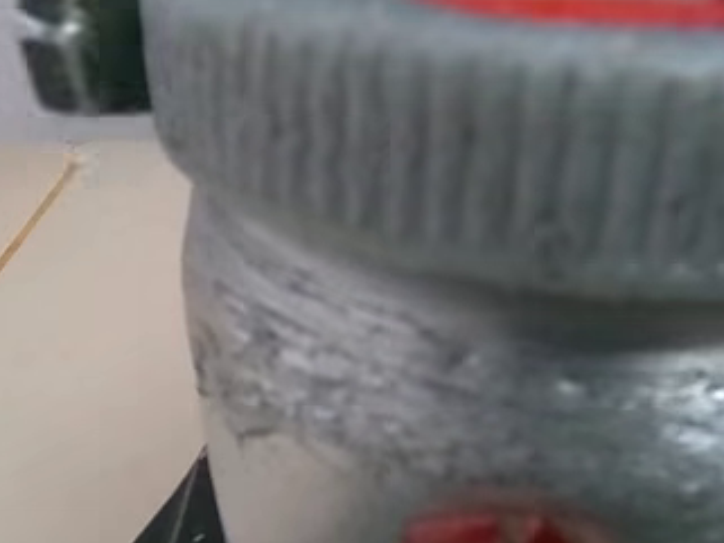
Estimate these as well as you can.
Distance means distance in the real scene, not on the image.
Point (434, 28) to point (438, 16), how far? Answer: 0.001 m.
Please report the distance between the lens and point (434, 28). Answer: 0.048 m.
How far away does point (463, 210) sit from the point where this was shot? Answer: 0.050 m.
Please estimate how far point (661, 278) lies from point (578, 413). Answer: 0.010 m.
